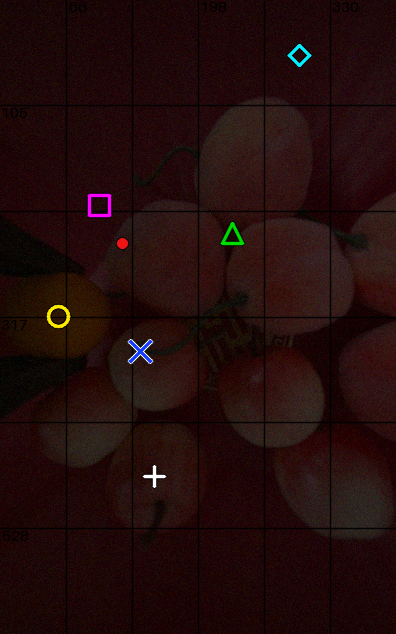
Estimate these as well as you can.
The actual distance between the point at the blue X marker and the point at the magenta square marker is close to 0.078 meters.
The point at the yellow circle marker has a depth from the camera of 0.072 meters.
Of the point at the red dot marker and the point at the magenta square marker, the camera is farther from the point at the magenta square marker.
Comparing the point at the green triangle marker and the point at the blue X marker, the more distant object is the point at the green triangle marker.
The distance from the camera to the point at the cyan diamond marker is 0.080 meters.
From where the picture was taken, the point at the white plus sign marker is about 0.073 meters away.
